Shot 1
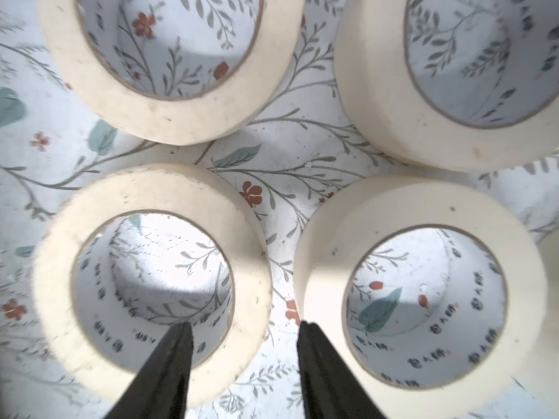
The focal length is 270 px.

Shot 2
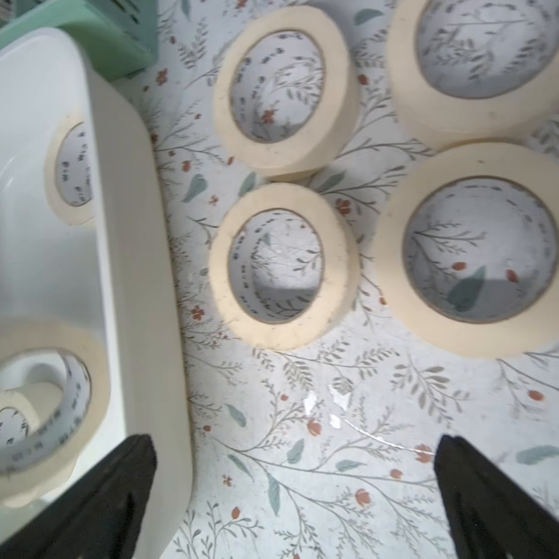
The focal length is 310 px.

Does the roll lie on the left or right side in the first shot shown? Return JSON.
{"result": "left"}
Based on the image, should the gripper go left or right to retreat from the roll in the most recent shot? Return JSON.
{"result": "left"}
